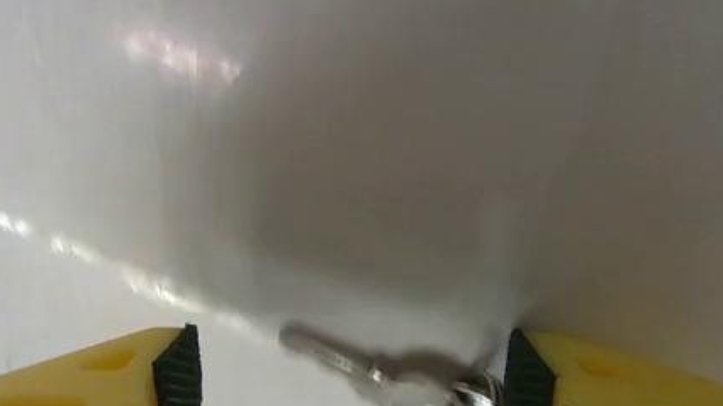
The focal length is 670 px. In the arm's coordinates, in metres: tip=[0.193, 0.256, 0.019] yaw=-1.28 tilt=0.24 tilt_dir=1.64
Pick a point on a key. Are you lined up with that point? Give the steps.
Key: at (418, 403)
Spot straight below the gripper: (362, 336)
Gap right in the image ≈ 0.009 m
Gap up in the image ≈ -0.011 m
Image right, in the arm's axes = (cos(yaw), sin(yaw)) = (cos(-1.28), sin(-1.28)) = (0.287, -0.958)
Image up, in the arm's axes = (-sin(yaw), cos(yaw)) = (0.958, 0.287)
Move = gap right × image right + gap up × image up = 0.009 × (0.287, -0.958) + (-0.011) × (0.958, 0.287) = (-0.008, -0.012) m
Goal = tip + move = (0.193, 0.256) + (-0.008, -0.012) = (0.185, 0.244) m
Distance to move = √((-0.008)² + (-0.012)²) = 0.014 m
Lined up (within 0.02 m)? 0.014 < 0.02, so yes
